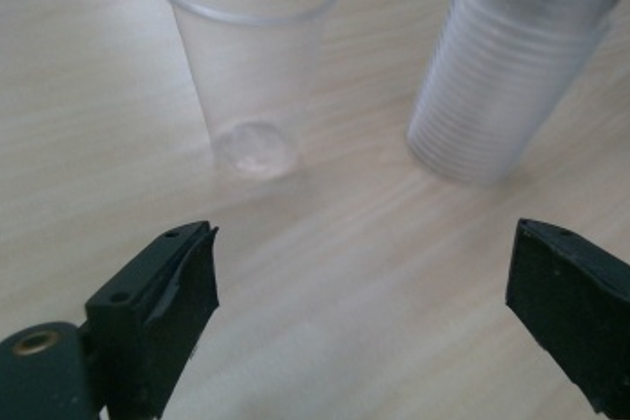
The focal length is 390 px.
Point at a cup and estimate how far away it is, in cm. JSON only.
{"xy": [516, 44], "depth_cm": 16.4}
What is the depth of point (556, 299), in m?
0.08
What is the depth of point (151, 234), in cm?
18.5
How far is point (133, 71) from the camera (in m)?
0.26
